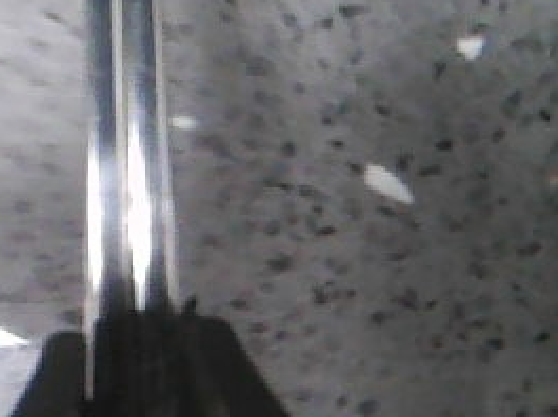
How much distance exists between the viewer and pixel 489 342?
0.515 ft

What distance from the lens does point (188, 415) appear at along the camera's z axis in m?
0.095

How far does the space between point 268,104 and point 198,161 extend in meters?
0.013

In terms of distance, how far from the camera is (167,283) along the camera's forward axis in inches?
5.57

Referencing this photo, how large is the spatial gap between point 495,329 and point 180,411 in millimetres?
72

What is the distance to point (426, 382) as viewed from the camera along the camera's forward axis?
0.158 meters

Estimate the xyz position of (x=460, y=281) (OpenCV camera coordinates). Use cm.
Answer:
(2.5, 1.0, 15.5)

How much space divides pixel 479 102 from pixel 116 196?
0.052 m

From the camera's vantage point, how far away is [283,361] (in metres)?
0.156

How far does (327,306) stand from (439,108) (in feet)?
0.107

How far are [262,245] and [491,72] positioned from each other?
0.131ft

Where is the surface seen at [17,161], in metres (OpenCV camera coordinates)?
(-0.038, -0.007, 0.147)

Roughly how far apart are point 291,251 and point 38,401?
0.061 meters

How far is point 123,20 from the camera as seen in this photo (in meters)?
0.143

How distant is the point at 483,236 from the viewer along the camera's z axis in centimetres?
15.4

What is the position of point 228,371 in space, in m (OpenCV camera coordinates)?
(-0.005, 0.016, 0.102)

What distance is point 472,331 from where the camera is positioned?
15.7 cm

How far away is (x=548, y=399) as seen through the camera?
0.159 metres
